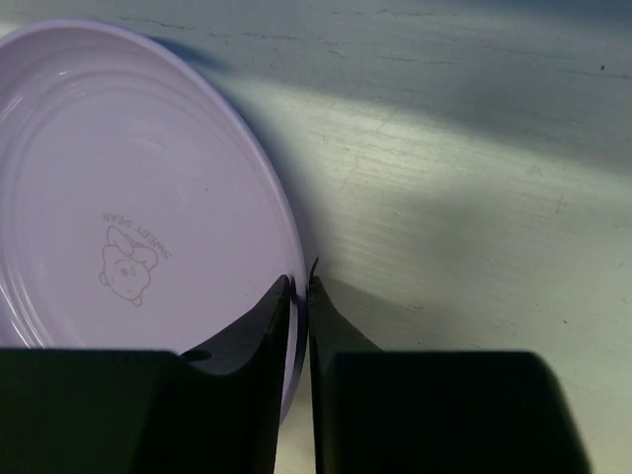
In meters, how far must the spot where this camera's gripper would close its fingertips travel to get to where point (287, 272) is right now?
0.008

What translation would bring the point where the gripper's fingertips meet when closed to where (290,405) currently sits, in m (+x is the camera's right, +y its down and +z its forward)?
(-0.005, 0.055, 0.020)

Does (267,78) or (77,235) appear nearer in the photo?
(267,78)

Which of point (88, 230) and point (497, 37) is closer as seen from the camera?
point (497, 37)

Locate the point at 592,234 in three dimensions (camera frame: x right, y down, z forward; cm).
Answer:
(8.5, -0.3, 11.8)

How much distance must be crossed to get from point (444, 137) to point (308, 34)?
0.06m

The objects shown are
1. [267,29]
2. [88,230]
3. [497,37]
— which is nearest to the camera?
[497,37]

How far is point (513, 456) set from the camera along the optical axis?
0.03 meters

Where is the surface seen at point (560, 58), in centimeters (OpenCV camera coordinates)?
(7.1, -5.4, 11.1)

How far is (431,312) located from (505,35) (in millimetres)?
93

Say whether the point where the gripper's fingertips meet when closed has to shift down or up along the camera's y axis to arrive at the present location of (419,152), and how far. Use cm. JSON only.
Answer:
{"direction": "up", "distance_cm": 4.7}

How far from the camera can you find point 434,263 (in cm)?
13.6

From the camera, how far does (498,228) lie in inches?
4.99

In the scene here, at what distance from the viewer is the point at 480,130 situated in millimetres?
122

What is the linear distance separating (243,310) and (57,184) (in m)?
0.11

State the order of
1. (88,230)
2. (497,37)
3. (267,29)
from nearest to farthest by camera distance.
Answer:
1. (497,37)
2. (267,29)
3. (88,230)

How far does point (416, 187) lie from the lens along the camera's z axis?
0.13m

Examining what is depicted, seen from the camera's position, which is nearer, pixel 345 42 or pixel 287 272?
pixel 345 42

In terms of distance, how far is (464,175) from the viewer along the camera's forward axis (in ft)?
0.42

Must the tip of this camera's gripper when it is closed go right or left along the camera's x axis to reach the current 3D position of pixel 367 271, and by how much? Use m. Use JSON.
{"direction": "right", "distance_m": 0.026}

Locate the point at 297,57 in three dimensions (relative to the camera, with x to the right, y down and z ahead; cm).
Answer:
(-0.7, -6.6, 13.7)

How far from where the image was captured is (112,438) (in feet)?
0.10

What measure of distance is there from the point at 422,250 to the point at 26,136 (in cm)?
19.0

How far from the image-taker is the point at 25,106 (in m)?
0.18

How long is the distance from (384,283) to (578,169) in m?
0.07

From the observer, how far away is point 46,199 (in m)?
0.19

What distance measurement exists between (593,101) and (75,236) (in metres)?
0.22
